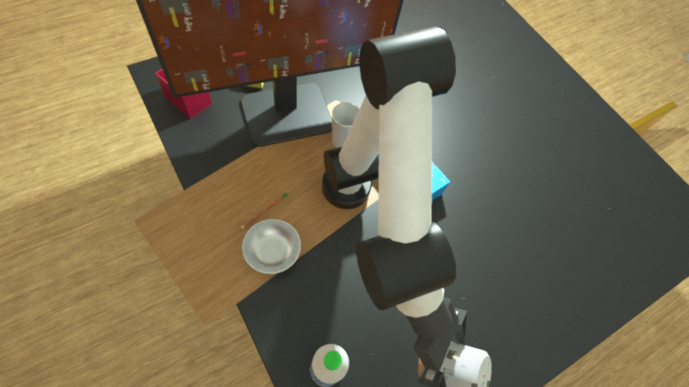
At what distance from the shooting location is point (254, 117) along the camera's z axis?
1105mm

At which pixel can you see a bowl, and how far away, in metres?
(271,246), 0.956 metres

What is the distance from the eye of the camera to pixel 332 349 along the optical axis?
739mm

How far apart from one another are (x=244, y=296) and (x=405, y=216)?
0.511 m

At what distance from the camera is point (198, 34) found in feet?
2.687

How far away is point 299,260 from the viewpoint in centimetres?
95.2

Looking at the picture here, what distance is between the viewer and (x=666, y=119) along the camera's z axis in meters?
2.187

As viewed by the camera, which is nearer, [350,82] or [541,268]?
[541,268]

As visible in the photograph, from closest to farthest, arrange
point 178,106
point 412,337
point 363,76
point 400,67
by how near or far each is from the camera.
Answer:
point 400,67 → point 363,76 → point 412,337 → point 178,106

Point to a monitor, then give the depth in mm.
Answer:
[265, 53], 914 mm

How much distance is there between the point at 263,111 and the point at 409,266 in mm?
736

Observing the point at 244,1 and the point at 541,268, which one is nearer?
the point at 244,1

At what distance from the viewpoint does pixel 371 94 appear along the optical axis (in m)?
0.586

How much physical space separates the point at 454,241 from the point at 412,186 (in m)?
0.528

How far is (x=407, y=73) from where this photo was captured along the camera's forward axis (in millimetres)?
533

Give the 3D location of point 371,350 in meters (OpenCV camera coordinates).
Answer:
(0.057, 0.326, 0.881)

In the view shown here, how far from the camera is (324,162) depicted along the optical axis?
966 mm

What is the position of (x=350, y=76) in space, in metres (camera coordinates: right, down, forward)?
(0.017, -0.336, 1.216)

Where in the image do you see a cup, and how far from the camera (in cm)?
[344,117], 106.7 cm

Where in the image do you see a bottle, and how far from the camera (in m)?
(329, 365), 0.699 m

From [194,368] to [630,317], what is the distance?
4.221ft
